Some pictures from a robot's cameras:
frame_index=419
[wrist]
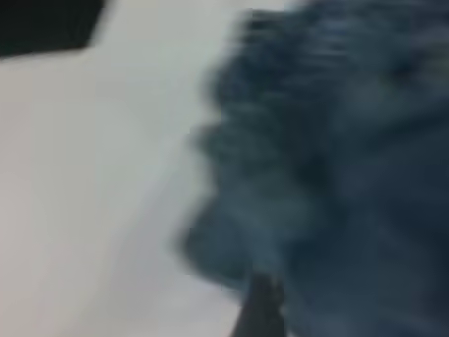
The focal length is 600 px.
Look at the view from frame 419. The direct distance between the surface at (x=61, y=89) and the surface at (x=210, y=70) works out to 0.18 metres.
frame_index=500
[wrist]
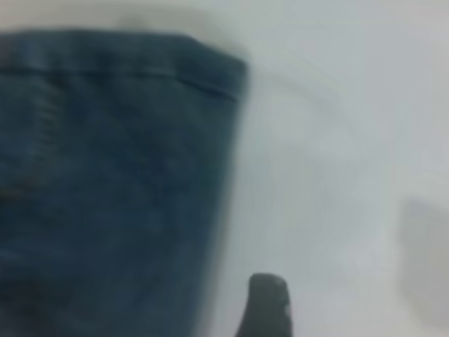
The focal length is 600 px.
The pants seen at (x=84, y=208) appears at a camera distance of 0.33 metres.
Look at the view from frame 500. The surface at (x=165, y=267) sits 0.31 metres from the camera.
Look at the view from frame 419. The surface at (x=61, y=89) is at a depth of 0.52 metres.
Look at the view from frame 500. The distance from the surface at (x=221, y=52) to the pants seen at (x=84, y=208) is 0.11 metres.
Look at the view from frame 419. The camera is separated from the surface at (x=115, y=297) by 0.39 metres.
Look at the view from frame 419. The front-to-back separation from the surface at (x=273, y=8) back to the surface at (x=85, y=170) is 0.08 metres.
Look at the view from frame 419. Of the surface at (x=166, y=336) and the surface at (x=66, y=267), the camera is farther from the surface at (x=66, y=267).
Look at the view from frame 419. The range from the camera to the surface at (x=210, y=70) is 0.40 metres.
